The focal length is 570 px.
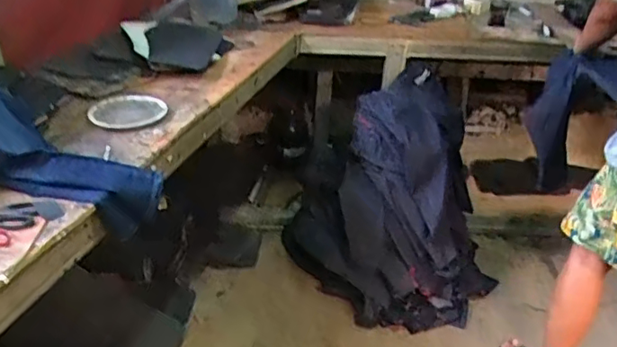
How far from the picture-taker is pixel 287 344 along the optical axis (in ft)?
6.461

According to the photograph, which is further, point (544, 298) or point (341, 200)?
point (544, 298)

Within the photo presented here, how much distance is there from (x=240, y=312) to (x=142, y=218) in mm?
1078

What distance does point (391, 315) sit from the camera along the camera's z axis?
205.7 centimetres

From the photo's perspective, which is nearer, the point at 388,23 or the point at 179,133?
the point at 179,133

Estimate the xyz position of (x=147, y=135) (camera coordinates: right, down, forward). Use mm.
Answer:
(-374, -89, 1316)

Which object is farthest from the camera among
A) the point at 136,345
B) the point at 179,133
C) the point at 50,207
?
the point at 136,345

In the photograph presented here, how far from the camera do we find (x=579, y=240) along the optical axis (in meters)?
1.604

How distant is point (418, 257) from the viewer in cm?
208.6

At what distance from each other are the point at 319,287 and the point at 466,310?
0.576 metres

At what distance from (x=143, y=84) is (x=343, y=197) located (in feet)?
2.515

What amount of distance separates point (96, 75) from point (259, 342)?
3.392 feet

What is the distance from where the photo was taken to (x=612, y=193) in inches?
57.90

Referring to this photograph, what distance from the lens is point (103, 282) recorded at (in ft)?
6.356

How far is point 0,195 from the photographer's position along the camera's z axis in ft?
3.509

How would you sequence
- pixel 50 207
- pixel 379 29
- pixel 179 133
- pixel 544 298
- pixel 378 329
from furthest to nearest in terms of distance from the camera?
pixel 379 29 → pixel 544 298 → pixel 378 329 → pixel 179 133 → pixel 50 207

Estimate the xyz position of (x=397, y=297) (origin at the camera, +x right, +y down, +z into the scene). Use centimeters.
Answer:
(32.1, 44.9, 205.9)

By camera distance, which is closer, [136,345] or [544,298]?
[136,345]

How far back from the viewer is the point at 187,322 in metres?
2.013

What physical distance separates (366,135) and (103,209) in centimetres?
131.0

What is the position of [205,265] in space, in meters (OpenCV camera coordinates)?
(-0.421, 0.377, 2.319)

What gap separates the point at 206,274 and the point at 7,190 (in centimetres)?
125.8

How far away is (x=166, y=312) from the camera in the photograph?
2.008 metres
